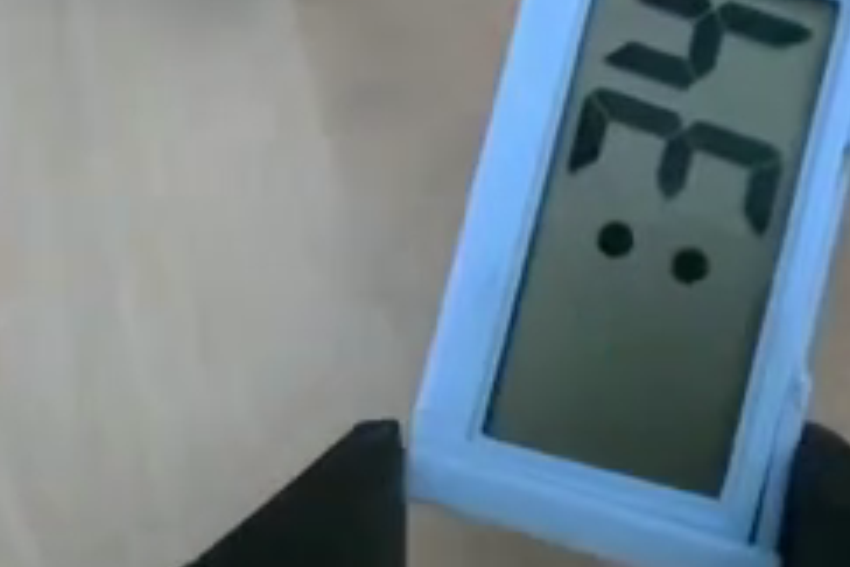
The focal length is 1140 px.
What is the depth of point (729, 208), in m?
0.10
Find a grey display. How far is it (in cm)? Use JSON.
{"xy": [701, 54], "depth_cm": 10.3}
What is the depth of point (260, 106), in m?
0.13
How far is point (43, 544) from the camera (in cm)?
13.1
